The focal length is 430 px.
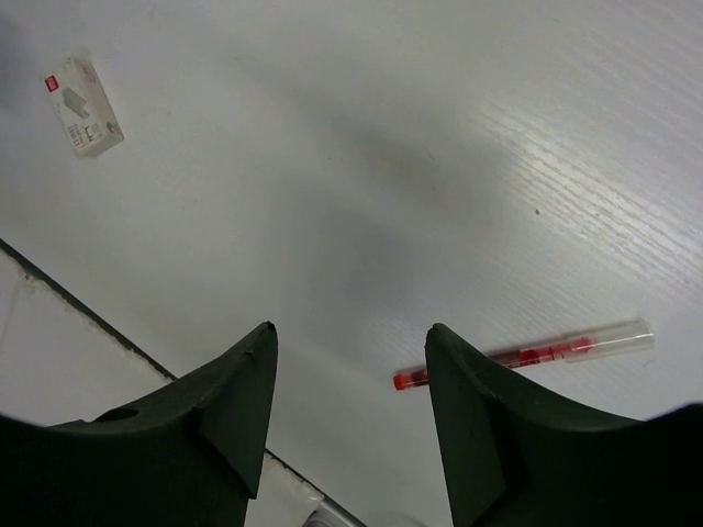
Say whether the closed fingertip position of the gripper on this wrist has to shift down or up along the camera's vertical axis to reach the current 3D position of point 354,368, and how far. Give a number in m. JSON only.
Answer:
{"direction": "down", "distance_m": 0.042}

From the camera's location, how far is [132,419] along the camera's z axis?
0.07 meters

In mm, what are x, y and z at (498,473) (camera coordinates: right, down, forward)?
(24, 36, 75)

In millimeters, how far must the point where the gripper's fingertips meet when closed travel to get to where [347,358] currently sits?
134

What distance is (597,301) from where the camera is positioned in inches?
8.98

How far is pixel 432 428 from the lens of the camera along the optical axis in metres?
0.27

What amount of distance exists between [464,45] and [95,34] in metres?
0.23

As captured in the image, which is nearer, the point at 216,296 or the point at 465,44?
the point at 465,44

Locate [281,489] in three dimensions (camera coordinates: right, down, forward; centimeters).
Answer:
(-5.7, 16.0, 31.2)

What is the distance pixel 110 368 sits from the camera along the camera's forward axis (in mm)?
332

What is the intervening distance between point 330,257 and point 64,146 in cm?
21.0

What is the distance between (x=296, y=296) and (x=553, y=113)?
179 millimetres

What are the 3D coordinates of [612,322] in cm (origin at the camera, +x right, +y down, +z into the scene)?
(13.5, 2.9, 22.8)

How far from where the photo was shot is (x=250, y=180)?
0.880ft

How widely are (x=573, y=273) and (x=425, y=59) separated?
0.14m

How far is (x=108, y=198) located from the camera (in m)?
0.30

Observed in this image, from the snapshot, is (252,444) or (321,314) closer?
(252,444)

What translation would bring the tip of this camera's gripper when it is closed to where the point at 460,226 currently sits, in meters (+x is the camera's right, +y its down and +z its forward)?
(0.059, -0.045, 0.090)

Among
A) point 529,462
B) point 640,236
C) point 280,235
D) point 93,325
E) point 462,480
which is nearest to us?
point 529,462

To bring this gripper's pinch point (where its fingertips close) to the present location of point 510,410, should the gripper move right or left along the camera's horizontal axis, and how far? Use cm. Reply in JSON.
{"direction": "right", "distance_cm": 2.9}

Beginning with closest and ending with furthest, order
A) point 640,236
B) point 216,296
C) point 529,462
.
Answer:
point 529,462 → point 640,236 → point 216,296

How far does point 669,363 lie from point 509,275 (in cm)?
9.4

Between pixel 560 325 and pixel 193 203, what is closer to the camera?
pixel 560 325

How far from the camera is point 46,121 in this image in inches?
11.87

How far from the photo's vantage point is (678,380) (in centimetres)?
22.6

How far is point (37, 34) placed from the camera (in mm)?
287

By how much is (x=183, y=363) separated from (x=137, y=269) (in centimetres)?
7.6
